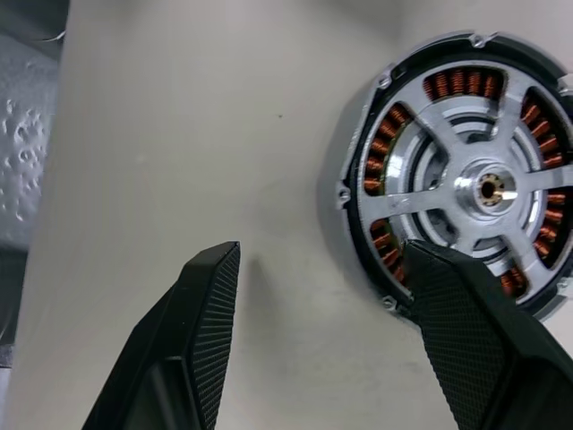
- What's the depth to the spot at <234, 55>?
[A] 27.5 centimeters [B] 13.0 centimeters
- [B] 13.0 centimeters
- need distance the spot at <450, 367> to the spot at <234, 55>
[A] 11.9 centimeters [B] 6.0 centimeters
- [A] 11.9 centimeters
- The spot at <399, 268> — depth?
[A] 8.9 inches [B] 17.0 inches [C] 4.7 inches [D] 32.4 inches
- [C] 4.7 inches
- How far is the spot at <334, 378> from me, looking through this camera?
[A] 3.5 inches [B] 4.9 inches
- [B] 4.9 inches
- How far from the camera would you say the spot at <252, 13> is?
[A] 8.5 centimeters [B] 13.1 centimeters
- [B] 13.1 centimeters
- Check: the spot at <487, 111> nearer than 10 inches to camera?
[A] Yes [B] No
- [A] Yes
